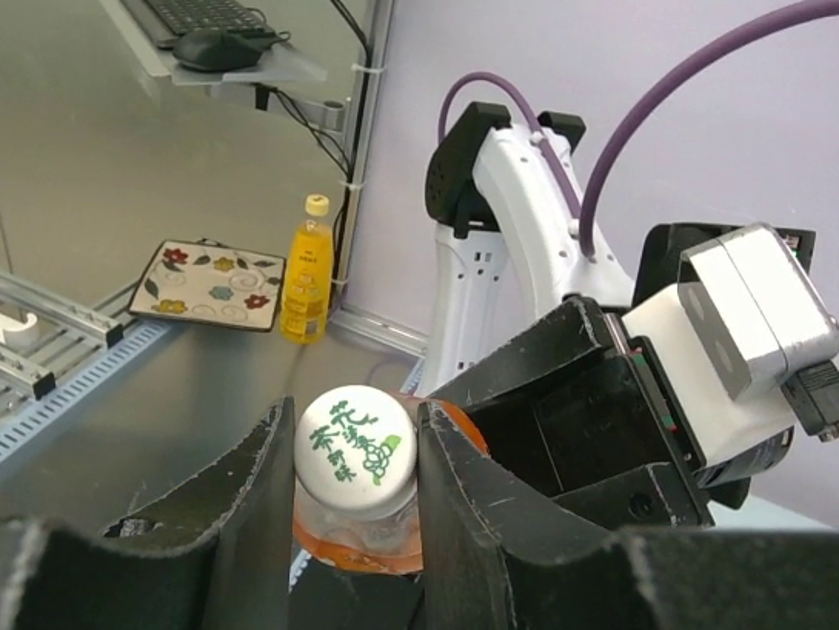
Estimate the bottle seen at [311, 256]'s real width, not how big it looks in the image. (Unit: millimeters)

65 millimeters

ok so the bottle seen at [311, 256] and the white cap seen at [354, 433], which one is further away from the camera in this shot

the bottle

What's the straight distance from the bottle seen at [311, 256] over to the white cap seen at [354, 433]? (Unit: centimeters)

70.5 centimeters

